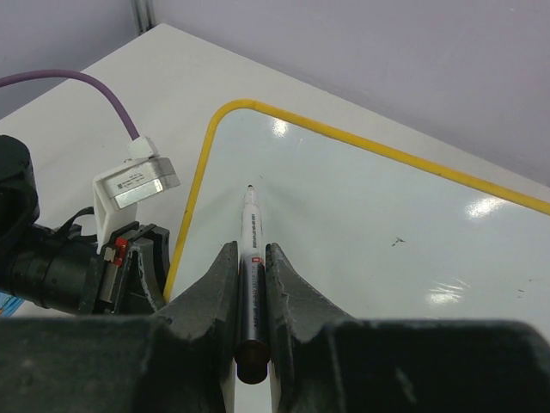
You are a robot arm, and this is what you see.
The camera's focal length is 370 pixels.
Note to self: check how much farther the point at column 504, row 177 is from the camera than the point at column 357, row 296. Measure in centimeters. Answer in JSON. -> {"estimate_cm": 32.2}
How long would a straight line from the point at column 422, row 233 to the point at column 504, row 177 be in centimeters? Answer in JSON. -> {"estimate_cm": 43.0}
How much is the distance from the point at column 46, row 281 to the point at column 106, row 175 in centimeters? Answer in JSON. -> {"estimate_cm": 9.2}
